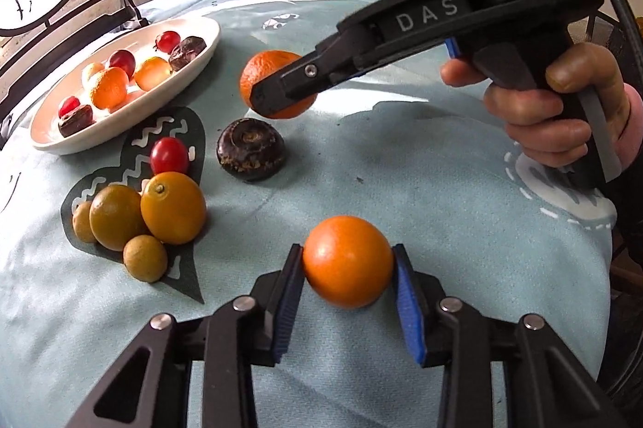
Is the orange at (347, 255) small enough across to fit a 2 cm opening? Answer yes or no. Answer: no
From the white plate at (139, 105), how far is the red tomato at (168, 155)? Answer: approximately 6.1 cm
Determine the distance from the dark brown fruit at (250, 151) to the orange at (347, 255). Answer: approximately 9.3 cm
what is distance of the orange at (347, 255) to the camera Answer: approximately 9.6 cm
